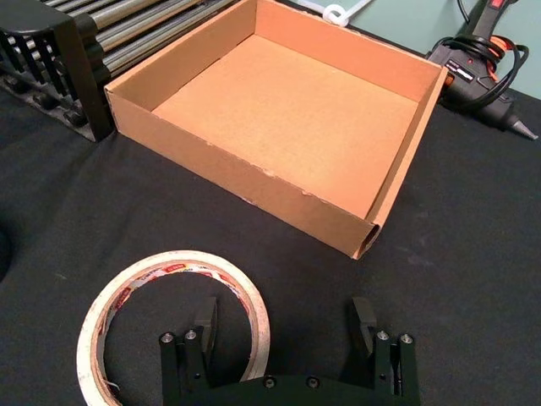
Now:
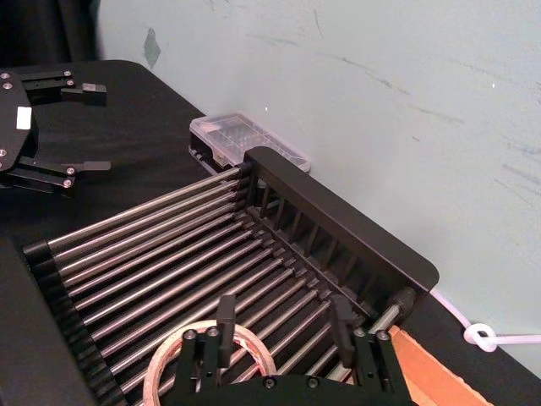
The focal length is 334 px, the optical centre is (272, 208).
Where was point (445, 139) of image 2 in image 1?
out of view
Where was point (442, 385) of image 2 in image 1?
[297, 29]
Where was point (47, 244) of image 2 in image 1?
out of view
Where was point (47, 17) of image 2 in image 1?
out of view
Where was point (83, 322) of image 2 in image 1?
out of view
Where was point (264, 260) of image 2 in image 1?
out of view
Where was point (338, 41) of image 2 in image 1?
out of view
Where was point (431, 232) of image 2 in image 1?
out of view
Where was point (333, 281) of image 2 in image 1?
out of view
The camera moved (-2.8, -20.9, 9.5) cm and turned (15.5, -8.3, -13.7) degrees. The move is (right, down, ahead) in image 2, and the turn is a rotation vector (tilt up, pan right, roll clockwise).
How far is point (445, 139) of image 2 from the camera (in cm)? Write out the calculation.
In image 1: out of view, so can't triangulate
Depth ≈ 29.2 cm
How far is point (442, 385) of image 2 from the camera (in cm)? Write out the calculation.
In image 1: (297, 29)
Lens distortion: small
With the camera's turn undone = (297, 29) rotated by (-15.5, 8.3, 13.7) degrees = (371, 144)
Parallax in y = 144 - 385 = -241 px
Pixels from centre = 144 - 208 = -64 px
Depth = (focal length × move down - pixels from centre × move ahead) / parallax = (334 × (-20.9) - (-64) × 9.5) / (-241) = (-6980.6 - (-608)) / (-241) = -6372.6 / (-241) = 26.4 cm
